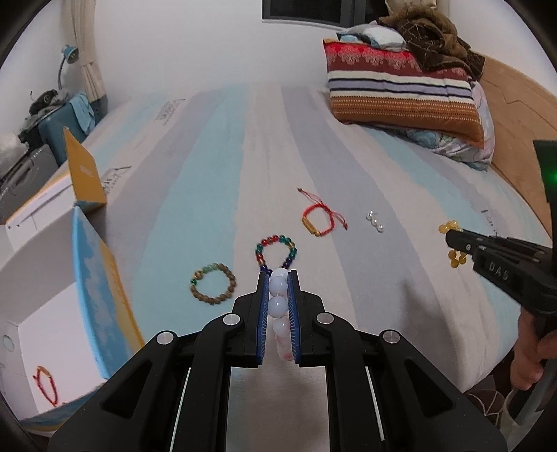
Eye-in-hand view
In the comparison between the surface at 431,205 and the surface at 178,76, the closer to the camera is the surface at 431,205.
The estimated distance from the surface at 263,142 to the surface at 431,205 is 46.8 cm.
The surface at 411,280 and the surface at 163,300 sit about 35.5 cm from each other.
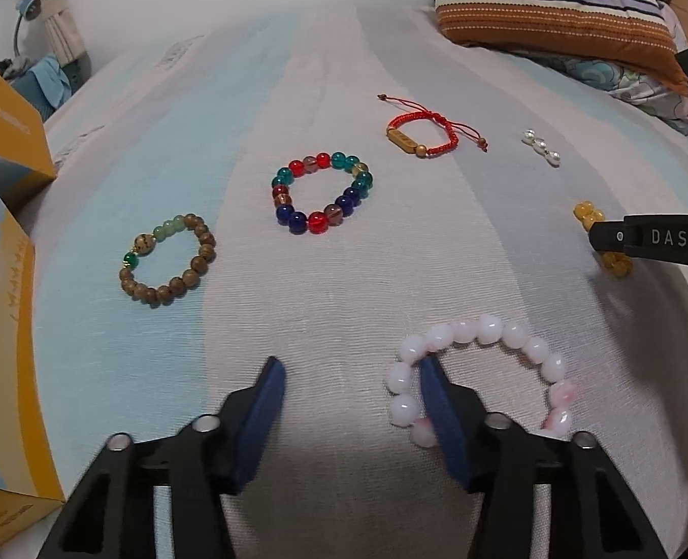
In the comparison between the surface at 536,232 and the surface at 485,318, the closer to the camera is the surface at 485,318.
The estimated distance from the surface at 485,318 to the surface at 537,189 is 11.9 cm.
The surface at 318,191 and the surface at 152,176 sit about 14.7 cm from each other.
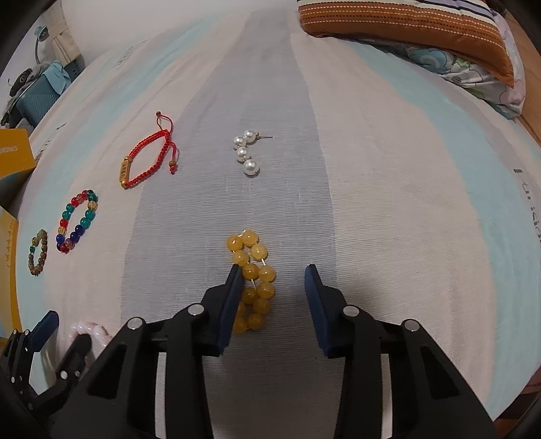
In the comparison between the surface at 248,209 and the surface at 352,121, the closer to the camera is the surface at 248,209.
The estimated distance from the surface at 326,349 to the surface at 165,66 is 55.8 cm.
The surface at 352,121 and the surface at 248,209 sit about 13.8 cm from each other.
